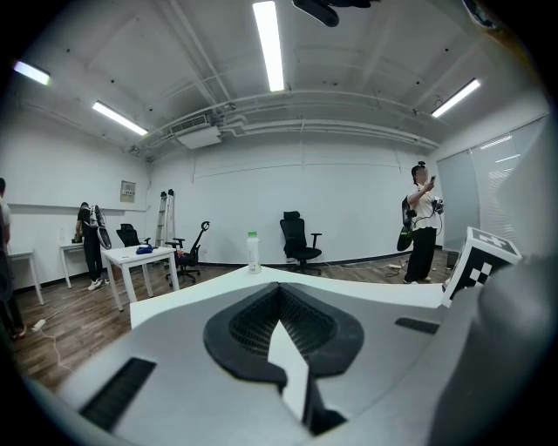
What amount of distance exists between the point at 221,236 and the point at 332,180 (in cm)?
263.2

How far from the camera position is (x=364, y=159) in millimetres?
2482

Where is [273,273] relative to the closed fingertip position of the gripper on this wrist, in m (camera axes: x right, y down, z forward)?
(-0.027, 0.180, 0.433)

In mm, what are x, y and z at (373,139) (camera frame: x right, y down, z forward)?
(2307, -1940, 2448)

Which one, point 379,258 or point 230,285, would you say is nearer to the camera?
point 230,285

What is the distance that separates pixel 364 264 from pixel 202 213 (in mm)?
3675

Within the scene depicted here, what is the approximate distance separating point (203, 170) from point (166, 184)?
1.205 m

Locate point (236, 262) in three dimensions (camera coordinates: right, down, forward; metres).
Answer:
(-0.884, 0.920, 2.690)

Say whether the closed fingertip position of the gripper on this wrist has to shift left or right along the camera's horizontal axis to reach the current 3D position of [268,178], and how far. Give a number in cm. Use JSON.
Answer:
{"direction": "left", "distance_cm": 18.9}

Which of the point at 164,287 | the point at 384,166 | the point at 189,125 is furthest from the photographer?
the point at 384,166

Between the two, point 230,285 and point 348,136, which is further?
point 348,136

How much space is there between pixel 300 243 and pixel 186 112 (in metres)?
3.644

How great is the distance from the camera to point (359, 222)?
8.242ft

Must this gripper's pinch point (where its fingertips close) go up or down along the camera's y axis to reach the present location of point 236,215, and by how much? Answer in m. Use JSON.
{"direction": "up", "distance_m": 0.150}

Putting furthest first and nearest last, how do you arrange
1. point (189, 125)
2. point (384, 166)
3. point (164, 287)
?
point (384, 166) > point (189, 125) > point (164, 287)

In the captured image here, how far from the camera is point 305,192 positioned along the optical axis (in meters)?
2.595

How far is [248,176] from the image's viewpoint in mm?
2676

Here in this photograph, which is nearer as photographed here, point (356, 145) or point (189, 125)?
point (189, 125)

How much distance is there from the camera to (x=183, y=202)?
2.769m

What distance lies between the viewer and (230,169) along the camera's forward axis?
2.702 m

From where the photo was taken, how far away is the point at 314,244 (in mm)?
2320

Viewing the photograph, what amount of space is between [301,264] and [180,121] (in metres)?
3.572

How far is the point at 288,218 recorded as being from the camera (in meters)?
2.478

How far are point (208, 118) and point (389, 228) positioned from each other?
438.8 centimetres

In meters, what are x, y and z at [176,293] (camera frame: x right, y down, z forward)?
(-0.335, 0.243, 0.338)

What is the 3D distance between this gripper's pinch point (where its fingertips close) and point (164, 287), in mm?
2613

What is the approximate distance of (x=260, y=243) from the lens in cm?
265.4
